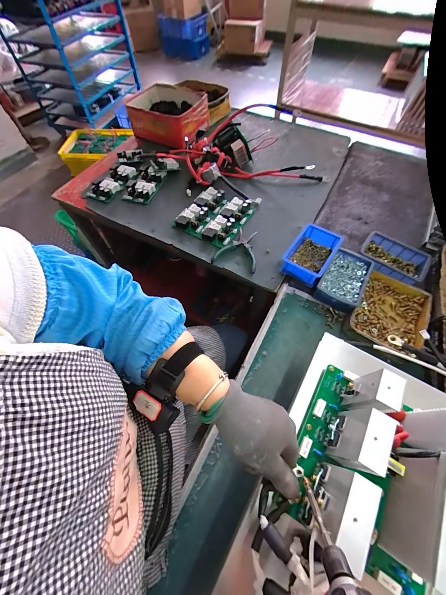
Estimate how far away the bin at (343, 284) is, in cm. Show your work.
Edge pixels: (359, 254), (332, 308)
Actual size across the line of sight ≈ 14.2 cm
Size in the image = √((359 − 332)² + (308 − 254)²) = 60 px
Focal length ≈ 240 px
Depth = focal length × actual size / size in the image = 240 × 14.2 / 60 = 56.8 cm
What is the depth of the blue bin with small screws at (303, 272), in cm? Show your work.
Edge pixels: (325, 229), (295, 278)
Actual size across the line of sight ≈ 14.7 cm
Size in the image = √((325 − 295)² + (278 − 229)²) = 57 px
Depth = focal length × actual size / size in the image = 240 × 14.7 / 57 = 61.9 cm
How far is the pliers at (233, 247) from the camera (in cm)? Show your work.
Edge pixels: (211, 258), (255, 269)
Actual size across the line of sight ≈ 12.2 cm
Size in the image = √((255 − 211)² + (269 − 258)²) = 45 px
Depth = focal length × actual size / size in the image = 240 × 12.2 / 45 = 65.1 cm
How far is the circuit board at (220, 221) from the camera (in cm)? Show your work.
Edge pixels: (185, 208), (238, 233)
Actual size across the line of sight ≈ 17.5 cm
Size in the image = √((238 − 185)² + (233 − 208)²) = 59 px
Depth = focal length × actual size / size in the image = 240 × 17.5 / 59 = 71.2 cm
